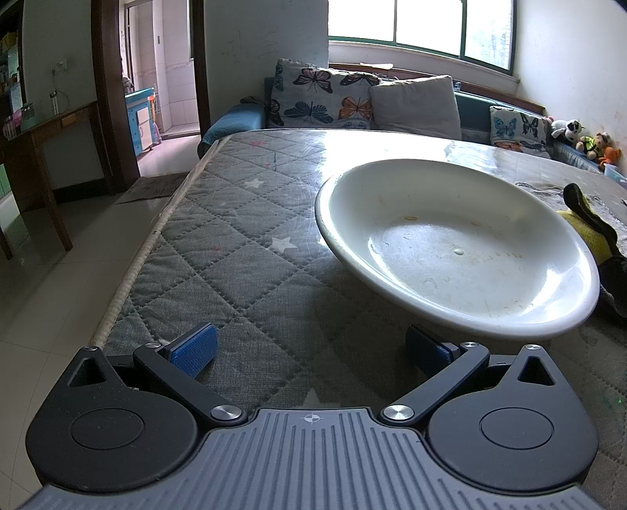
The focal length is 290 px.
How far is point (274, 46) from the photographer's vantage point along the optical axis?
1.438 m

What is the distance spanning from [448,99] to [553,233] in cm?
167.6

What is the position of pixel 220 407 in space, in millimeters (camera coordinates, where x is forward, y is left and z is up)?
(63, 23, -37)

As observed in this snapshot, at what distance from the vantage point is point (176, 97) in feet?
10.394

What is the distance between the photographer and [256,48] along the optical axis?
1.435 metres

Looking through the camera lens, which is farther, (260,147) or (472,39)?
(472,39)

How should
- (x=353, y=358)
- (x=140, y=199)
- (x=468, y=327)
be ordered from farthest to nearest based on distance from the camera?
(x=140, y=199) → (x=353, y=358) → (x=468, y=327)

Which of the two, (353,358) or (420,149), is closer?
(353,358)

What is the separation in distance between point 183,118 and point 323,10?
272.1cm

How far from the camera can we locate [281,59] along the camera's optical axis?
4.435 feet

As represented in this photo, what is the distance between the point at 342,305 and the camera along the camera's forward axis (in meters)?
0.176

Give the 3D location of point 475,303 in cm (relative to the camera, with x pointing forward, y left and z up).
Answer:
(16.9, -10.7, -3.0)

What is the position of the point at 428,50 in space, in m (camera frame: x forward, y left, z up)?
(1.980, -1.040, 1.846)

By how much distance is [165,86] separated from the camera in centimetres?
303.4

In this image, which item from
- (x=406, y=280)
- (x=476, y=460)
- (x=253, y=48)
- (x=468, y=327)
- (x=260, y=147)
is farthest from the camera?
(x=253, y=48)

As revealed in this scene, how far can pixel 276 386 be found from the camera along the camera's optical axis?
132 millimetres

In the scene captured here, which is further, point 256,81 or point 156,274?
point 256,81

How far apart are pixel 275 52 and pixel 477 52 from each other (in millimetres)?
1959

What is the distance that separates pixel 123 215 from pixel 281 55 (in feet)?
4.663

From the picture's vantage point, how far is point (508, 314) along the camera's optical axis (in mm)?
160

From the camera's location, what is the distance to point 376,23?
73.25 inches

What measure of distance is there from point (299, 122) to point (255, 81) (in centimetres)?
45.2

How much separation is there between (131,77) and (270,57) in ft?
7.942
